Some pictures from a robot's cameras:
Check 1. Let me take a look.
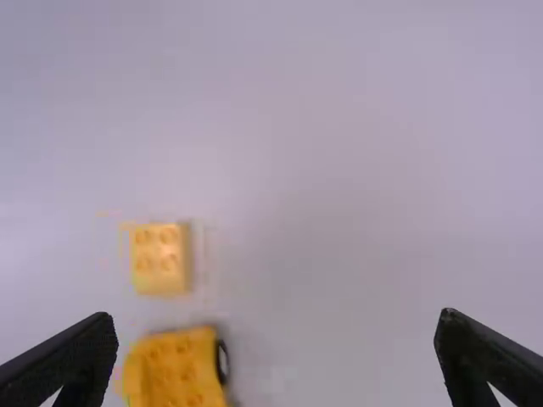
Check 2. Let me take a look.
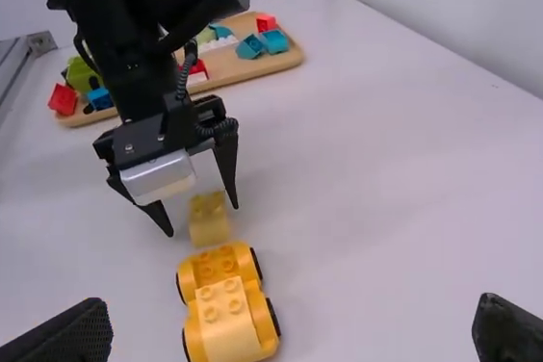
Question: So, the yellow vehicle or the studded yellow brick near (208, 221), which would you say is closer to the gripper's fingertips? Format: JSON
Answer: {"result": "yellow vehicle"}

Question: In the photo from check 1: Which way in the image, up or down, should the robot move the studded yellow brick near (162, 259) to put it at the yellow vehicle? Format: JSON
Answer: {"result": "down"}

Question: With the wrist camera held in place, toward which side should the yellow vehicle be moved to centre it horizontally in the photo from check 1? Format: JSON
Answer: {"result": "right"}

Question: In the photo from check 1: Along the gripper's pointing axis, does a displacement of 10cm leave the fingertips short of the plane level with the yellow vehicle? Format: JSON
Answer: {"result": false}

